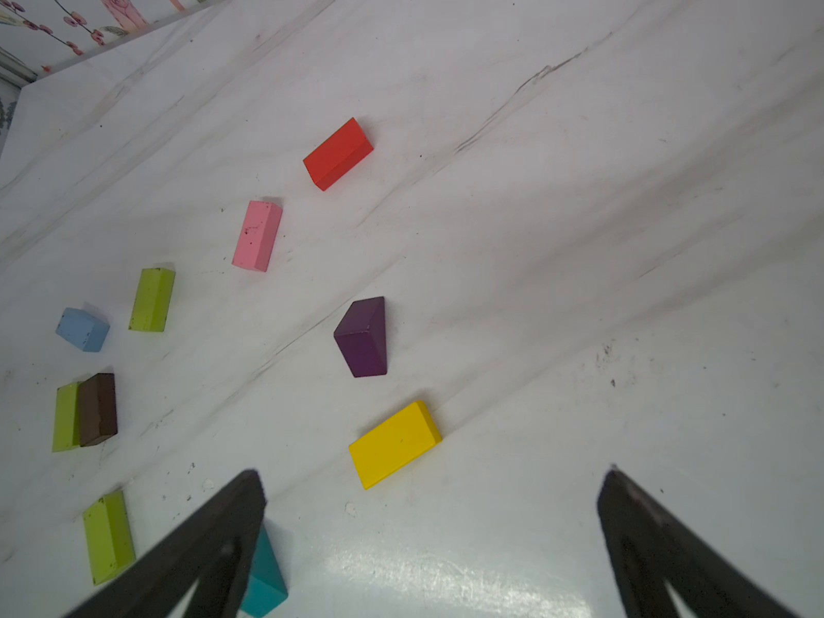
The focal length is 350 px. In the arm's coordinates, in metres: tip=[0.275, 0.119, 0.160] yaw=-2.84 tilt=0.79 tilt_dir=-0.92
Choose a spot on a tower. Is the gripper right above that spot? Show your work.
Tower: at (91, 412)
Going straight down, the gripper lands at: (498, 430)
Error right in the picture ≈ -0.393 m
Error up in the picture ≈ 0.007 m
Picture right, in the arm's axes = (cos(yaw), sin(yaw)) = (cos(-2.84), sin(-2.84)) = (-0.955, -0.297)
Picture up, in the arm's axes = (-sin(yaw), cos(yaw)) = (0.297, -0.955)
Move = error right × picture right + error up × picture up = -0.393 × (-0.955, -0.297) + 0.007 × (0.297, -0.955) = (0.377, 0.110) m
Target = tip + move = (0.275, 0.119) + (0.377, 0.110) = (0.652, 0.229) m
Distance to move = √(0.377² + 0.110²) = 0.393 m
Lined up (within 0.02 m)? 0.393 ≥ 0.02, so no
